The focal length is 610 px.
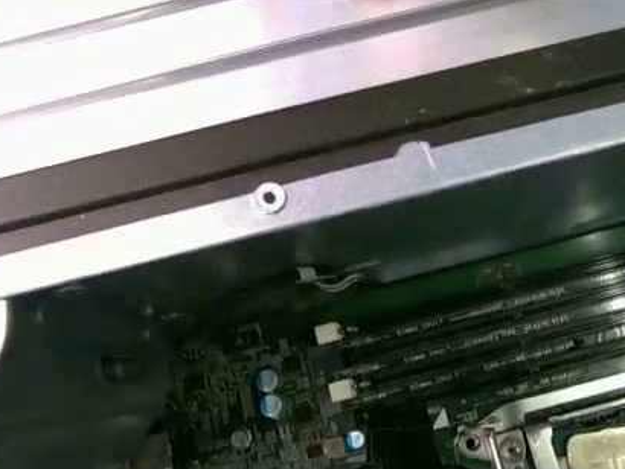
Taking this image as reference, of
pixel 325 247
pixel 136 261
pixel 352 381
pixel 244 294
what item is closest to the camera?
pixel 136 261

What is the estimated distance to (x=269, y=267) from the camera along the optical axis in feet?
0.56

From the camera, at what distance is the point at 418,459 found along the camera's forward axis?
12.2cm

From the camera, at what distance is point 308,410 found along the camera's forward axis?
0.23 metres

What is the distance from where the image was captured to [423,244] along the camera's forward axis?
0.19m

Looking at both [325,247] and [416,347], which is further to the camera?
[416,347]

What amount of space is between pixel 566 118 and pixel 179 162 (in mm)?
60

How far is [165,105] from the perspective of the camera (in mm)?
288

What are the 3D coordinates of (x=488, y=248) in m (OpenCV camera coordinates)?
(0.066, 0.005, 0.223)

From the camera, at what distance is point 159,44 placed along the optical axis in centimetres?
29.6

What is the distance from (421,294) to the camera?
232 mm

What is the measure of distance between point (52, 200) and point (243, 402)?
0.15 m

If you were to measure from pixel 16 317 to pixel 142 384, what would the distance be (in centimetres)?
7.5

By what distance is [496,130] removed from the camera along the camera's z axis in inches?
3.55

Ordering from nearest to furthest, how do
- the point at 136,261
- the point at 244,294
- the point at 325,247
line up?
the point at 136,261, the point at 325,247, the point at 244,294

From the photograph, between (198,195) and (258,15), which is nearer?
(198,195)

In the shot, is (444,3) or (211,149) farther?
(444,3)

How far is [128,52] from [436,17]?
0.493 feet

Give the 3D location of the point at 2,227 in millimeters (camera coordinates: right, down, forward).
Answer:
(-48, -1, 98)

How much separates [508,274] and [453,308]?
0.082 feet

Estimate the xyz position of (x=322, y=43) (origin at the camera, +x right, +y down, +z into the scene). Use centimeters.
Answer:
(0.5, -9.2, 28.6)

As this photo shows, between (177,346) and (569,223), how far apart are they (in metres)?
0.15

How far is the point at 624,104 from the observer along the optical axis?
8.8cm
